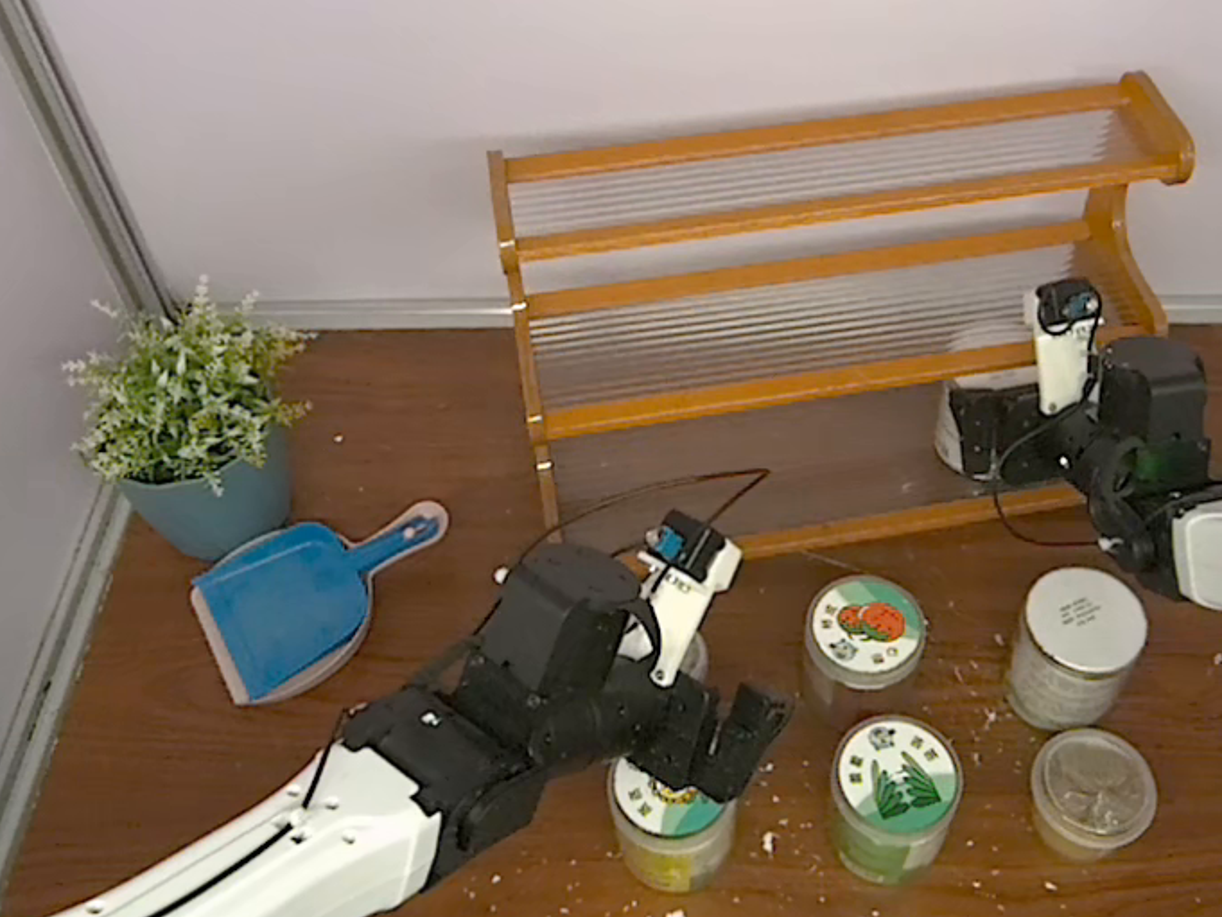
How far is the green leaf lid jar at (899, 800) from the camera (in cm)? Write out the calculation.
True size ≈ 11.2 cm
Edge pixels: (899, 715), (899, 885)
Size in the image = 885 - 715 = 170 px
Focal length ≈ 1300 px
Distance from the camera = focal length × true size / size in the image = 1300 × 11.2 / 170 = 85.6 cm
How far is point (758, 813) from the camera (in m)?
0.928
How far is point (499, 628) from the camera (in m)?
0.639
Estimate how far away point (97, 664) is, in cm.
101.7
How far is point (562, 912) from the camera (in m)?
0.879
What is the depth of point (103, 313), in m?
0.990
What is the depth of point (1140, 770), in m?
0.877
